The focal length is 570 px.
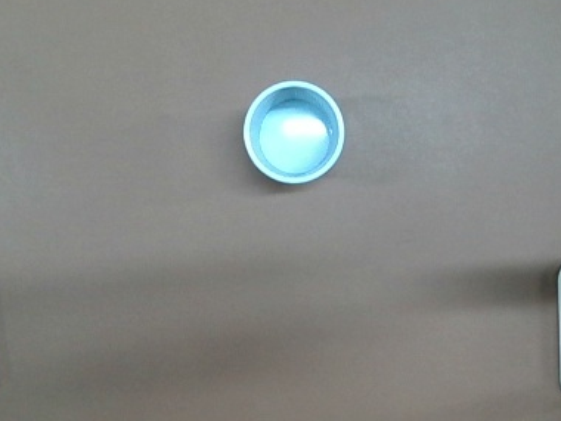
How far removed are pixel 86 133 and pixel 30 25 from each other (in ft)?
0.405

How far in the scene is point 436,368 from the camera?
62.0cm

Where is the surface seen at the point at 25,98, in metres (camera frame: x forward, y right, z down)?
(0.630, -0.271, -0.118)

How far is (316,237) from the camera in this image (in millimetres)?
621

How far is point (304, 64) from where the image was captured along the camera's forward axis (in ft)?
2.008

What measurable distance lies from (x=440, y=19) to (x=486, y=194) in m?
0.186

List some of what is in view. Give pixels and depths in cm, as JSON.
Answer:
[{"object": "blue cup", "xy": [296, 130], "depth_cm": 60.8}]

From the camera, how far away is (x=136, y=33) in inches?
24.42

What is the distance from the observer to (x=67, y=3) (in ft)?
2.042

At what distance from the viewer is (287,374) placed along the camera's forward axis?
2.066 ft

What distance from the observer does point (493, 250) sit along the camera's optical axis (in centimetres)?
61.0

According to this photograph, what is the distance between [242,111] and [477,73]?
248 mm

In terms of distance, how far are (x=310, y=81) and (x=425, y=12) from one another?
0.447 feet

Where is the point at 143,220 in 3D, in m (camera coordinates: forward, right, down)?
(0.630, -0.148, 0.013)

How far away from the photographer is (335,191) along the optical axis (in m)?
0.617
